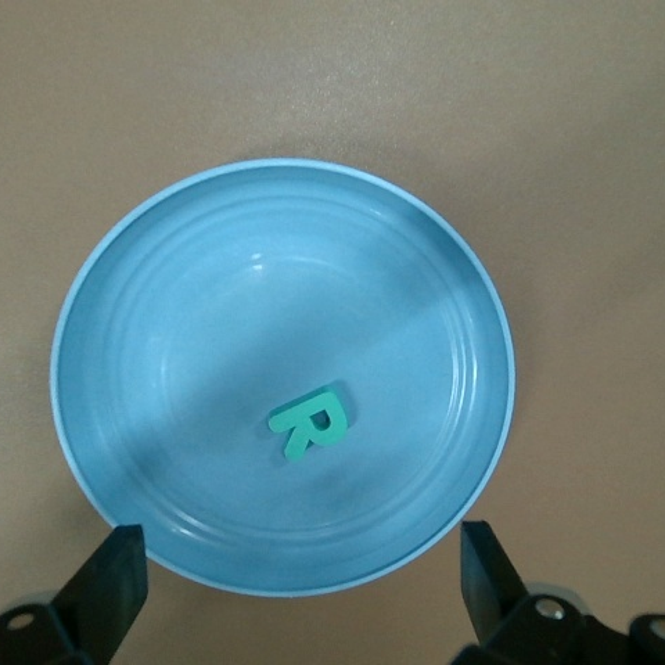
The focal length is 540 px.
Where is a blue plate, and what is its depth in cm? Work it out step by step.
Pixel: (283, 373)
Opposite edges: (51, 377), (513, 377)
Size in the image = 513 - 51 = 462 px
Actual size ~ 19.5 cm
Distance = focal length * actual size / size in the image = 540 * 19.5 / 462 = 22.8 cm
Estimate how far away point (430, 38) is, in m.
0.223
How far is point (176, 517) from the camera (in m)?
0.253
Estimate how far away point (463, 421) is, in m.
0.253
